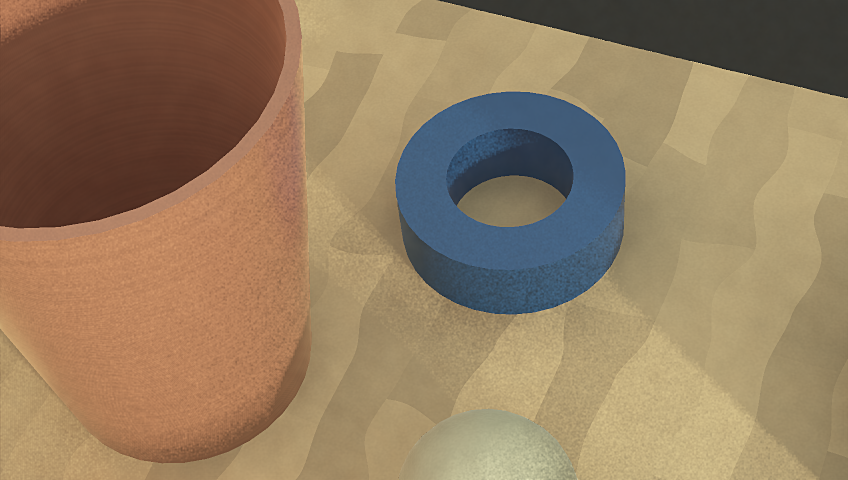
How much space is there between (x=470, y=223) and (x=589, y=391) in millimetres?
50

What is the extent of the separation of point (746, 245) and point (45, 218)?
0.17 m

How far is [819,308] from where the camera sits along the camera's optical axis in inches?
14.67

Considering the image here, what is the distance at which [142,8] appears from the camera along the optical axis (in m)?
0.34

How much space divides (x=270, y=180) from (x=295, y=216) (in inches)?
0.99

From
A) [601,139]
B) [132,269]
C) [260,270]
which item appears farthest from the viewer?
[601,139]

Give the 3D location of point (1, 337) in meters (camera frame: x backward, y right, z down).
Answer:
(-0.388, -0.108, 0.025)

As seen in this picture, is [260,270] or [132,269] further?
[260,270]

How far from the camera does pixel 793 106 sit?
41.2 centimetres

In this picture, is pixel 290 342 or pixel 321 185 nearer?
pixel 290 342

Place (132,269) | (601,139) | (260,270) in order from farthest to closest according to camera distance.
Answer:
1. (601,139)
2. (260,270)
3. (132,269)

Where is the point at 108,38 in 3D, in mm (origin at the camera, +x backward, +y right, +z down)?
(-343, -71, -46)

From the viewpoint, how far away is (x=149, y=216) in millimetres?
271

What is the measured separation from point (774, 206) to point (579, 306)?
0.06 meters

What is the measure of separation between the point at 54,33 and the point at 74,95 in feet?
0.06

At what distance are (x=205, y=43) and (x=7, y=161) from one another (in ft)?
0.17

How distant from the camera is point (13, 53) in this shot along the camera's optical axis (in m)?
0.34

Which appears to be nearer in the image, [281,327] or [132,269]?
[132,269]

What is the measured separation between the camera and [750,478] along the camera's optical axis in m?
0.35

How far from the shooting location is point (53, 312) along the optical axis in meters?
0.29

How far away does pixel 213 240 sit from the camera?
28.9 cm

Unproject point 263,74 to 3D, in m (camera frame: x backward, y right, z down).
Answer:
(-0.331, -0.035, -0.036)

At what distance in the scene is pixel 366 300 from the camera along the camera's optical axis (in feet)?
1.26
